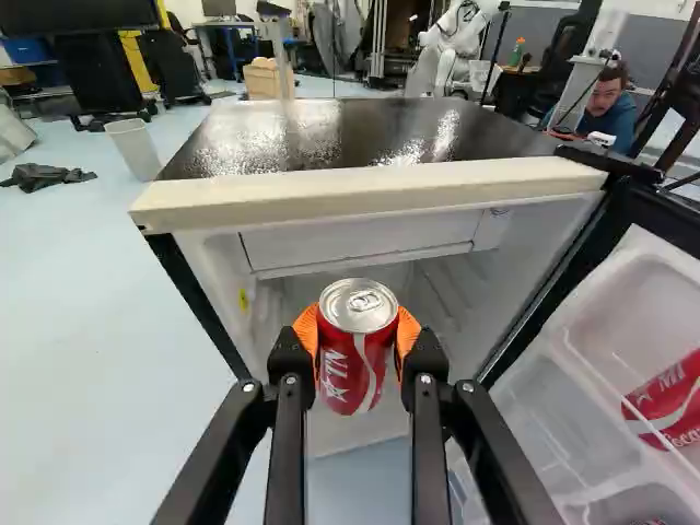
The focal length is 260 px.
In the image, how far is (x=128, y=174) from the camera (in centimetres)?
215.4

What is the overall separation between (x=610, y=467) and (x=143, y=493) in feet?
3.32

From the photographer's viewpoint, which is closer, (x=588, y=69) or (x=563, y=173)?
(x=563, y=173)

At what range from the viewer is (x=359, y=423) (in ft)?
2.57

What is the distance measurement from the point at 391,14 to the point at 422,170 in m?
5.77

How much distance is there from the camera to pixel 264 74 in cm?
282.3

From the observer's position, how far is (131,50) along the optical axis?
344.1cm

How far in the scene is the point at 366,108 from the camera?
0.44m

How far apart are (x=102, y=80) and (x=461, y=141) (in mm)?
4625

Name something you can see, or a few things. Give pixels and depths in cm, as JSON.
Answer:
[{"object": "red soda can", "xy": [351, 377], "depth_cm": 19.3}]

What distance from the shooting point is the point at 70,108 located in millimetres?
3581

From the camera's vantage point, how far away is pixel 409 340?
0.16m

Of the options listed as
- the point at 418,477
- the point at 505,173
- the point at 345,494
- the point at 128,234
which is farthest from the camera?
the point at 128,234

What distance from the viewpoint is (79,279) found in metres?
1.24

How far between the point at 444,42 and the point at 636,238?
2322 mm

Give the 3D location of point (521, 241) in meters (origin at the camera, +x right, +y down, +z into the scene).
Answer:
(0.235, -0.047, 0.382)

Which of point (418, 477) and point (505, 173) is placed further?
point (505, 173)

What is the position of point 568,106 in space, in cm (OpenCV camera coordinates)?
(100.6, -80.8, 124.0)
